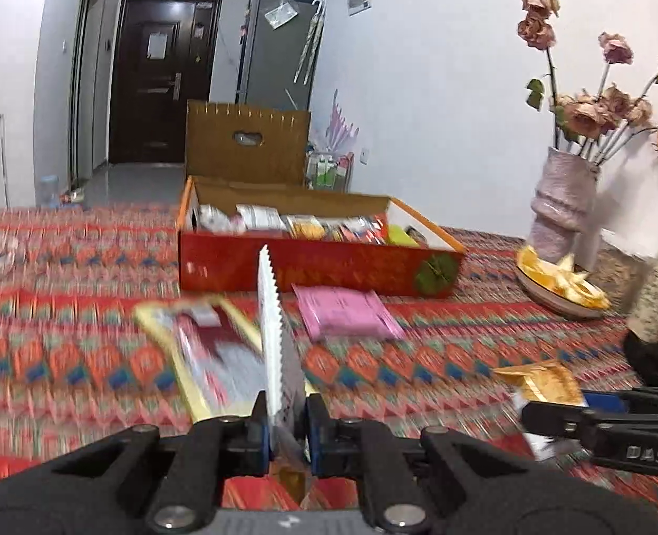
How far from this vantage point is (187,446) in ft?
0.256

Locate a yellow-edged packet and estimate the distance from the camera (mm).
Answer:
(210, 350), 288 mm

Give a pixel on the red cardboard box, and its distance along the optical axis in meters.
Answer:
(321, 265), 0.405 meters

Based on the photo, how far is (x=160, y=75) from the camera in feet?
12.706

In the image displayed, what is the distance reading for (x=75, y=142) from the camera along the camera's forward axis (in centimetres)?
296.5

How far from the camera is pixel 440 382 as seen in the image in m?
0.324

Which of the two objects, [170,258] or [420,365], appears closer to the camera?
[420,365]

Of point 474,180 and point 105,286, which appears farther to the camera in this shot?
point 474,180

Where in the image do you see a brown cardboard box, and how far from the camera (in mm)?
(247, 141), 1182 mm

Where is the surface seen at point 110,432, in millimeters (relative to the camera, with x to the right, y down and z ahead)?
(-137, 103, 205)

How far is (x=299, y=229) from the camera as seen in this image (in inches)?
22.14

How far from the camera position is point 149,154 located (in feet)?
13.824

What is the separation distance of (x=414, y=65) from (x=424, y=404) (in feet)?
5.181

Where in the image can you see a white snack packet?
[276, 355]

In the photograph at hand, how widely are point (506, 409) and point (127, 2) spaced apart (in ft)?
16.391

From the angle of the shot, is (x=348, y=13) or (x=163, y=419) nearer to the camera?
(x=163, y=419)

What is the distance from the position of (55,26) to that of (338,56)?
2035 mm

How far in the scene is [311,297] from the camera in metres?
0.379

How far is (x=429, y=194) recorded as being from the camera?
1430 millimetres

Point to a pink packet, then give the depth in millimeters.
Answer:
[345,310], 370 millimeters

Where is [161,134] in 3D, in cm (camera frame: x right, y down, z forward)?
(-192.6, -161.5, 417.4)

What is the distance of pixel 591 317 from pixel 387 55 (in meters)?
1.646
